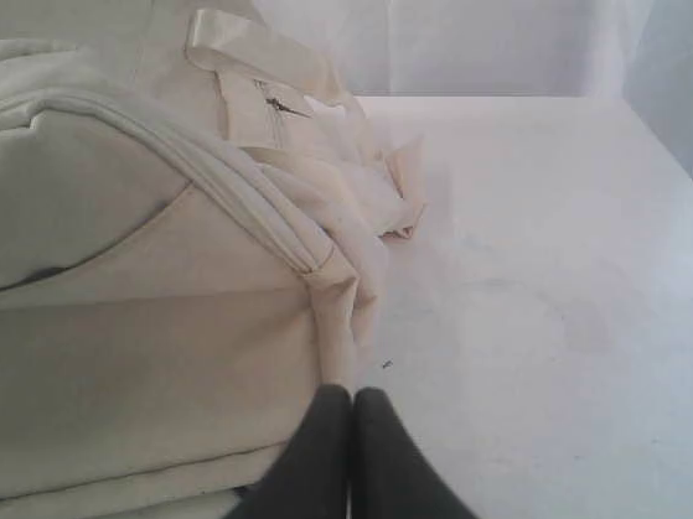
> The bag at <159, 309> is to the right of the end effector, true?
nope
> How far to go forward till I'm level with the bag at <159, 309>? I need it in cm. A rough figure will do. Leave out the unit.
13
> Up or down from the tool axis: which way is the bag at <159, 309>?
down
